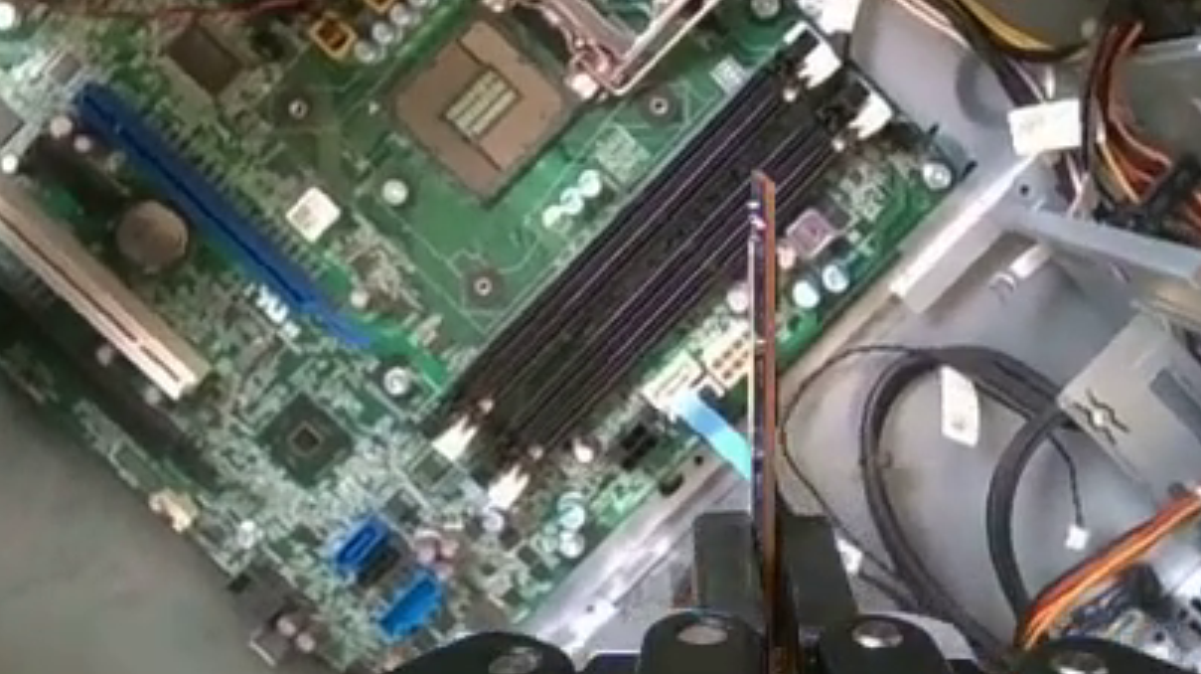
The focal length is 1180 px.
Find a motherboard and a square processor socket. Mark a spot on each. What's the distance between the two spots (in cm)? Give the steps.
Motherboard: pixel (338, 195), depth: about 34.7 cm
Square processor socket: pixel (478, 105), depth: about 34.5 cm
Difference across the image: about 4.9 cm
Depth difference = 34.7 - 34.5 = 0.2 cm
Distance = sqrt(difference across the image^2 + depth difference^2) = sqrt(4.9^2 + 0.2^2) = 4.9 cm
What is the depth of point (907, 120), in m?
0.349
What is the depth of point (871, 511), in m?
0.364
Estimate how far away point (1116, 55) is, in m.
0.311
